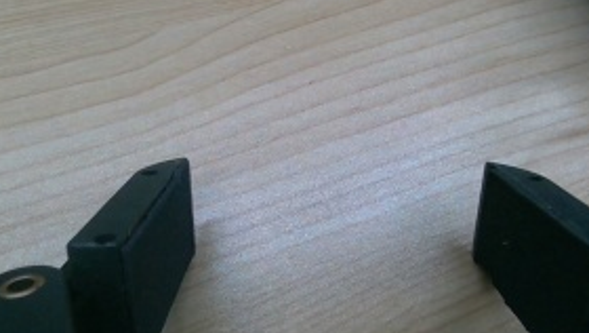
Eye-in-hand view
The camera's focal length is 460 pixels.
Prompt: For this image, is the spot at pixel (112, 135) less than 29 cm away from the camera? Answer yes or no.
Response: yes

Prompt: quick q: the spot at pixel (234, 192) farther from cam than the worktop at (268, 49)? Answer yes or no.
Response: no

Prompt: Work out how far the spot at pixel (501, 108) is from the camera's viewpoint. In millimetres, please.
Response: 131 mm

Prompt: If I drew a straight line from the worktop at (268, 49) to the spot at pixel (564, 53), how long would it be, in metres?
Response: 0.092 m

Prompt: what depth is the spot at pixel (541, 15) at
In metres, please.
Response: 0.148 m

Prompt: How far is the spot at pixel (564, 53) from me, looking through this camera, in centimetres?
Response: 14.1 cm

